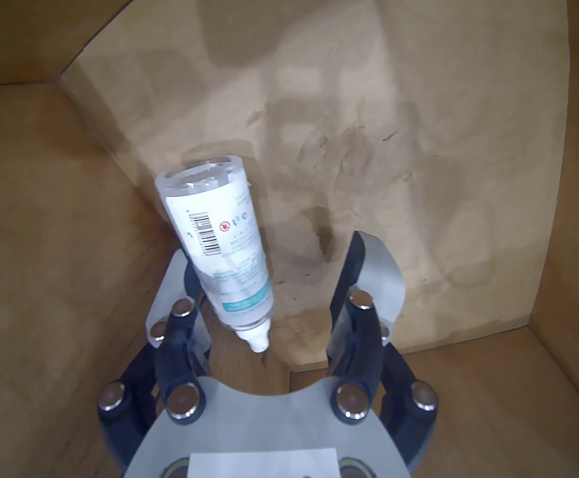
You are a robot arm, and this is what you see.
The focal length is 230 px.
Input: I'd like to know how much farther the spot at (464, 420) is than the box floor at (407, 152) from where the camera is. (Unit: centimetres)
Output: 4.1 centimeters.
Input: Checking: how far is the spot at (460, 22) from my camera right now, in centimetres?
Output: 10.0 centimeters.
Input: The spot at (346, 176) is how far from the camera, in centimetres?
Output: 14.9 centimeters.
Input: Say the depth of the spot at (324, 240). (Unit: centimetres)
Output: 17.7 centimeters.
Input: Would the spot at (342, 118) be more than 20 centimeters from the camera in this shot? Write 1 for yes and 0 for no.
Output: 0
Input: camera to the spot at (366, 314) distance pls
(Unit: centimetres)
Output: 8.0 centimeters.
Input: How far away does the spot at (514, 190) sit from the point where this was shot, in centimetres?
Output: 14.5 centimeters.
